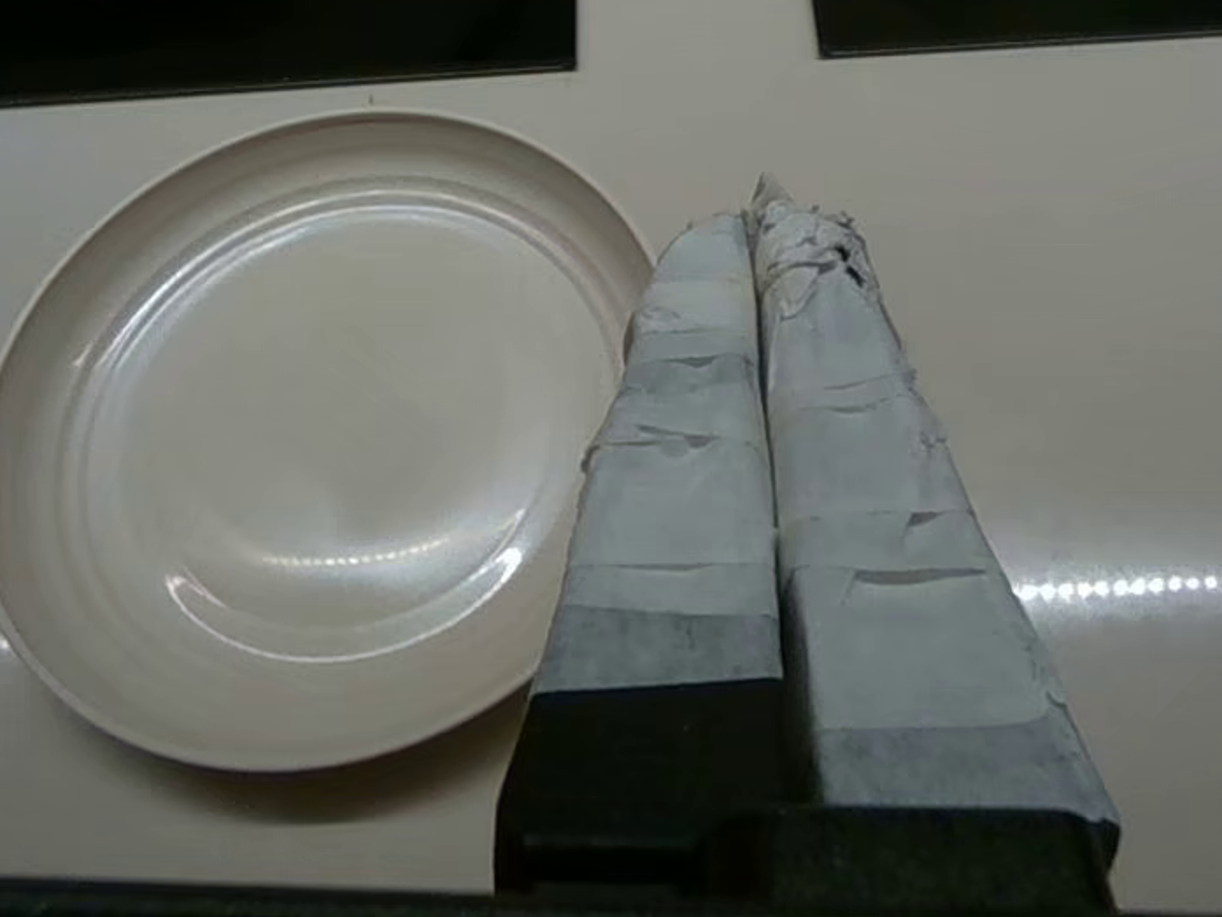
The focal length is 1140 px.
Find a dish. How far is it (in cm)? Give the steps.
Position in the image: (309, 370)
Endpoints: (196, 764), (380, 114)
Size in the image = √((380 − 196)² + (764 − 114)²) = 676 px
Physical size ≈ 19.9 cm
Depth = focal length × physical size / size in the image = 1140 × 19.9 / 676 = 33.6 cm
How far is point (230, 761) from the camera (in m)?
0.271
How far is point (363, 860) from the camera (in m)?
0.282
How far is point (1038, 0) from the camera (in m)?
0.413
